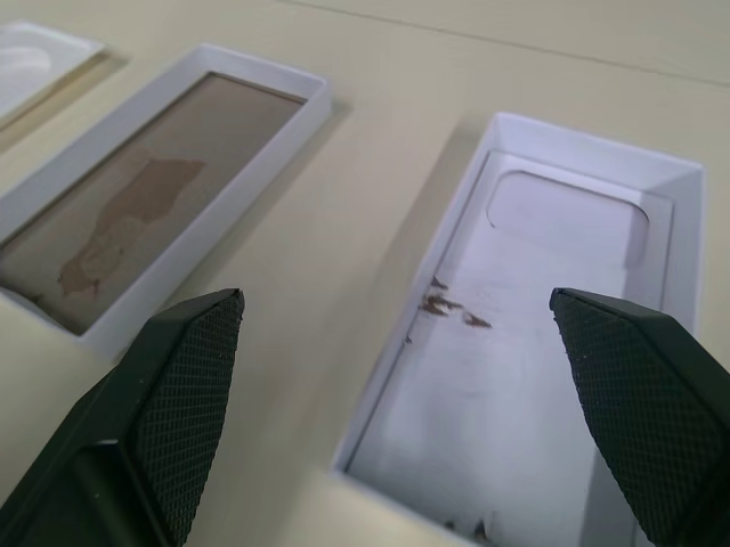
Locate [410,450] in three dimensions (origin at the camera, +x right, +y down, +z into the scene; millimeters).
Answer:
(16, 57, 145)

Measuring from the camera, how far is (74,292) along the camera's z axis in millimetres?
187

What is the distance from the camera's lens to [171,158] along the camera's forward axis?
229 millimetres

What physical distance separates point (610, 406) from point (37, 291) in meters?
0.212

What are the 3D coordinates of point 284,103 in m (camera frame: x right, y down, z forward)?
(-0.041, -0.094, 0.248)

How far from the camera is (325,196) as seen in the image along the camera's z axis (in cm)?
20.9

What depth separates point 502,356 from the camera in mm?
161

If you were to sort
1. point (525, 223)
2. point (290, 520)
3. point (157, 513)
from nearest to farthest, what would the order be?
point (157, 513) → point (290, 520) → point (525, 223)

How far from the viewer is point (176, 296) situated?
183mm

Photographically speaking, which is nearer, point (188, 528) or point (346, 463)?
point (188, 528)

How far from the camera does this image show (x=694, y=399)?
0.199 ft

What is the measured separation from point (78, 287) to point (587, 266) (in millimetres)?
211

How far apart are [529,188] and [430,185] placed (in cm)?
4.5

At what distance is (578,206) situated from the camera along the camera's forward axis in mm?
197

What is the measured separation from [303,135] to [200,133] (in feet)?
0.189

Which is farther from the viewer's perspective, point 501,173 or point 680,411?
point 501,173

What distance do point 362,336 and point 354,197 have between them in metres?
0.071

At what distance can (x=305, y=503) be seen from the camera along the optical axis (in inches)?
5.43

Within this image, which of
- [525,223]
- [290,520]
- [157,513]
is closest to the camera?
[157,513]

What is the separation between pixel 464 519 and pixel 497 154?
15.6 centimetres

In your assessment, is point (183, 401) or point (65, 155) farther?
point (65, 155)

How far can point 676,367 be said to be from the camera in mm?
65

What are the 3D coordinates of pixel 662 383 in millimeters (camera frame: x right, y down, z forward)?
(45, 17, 66)
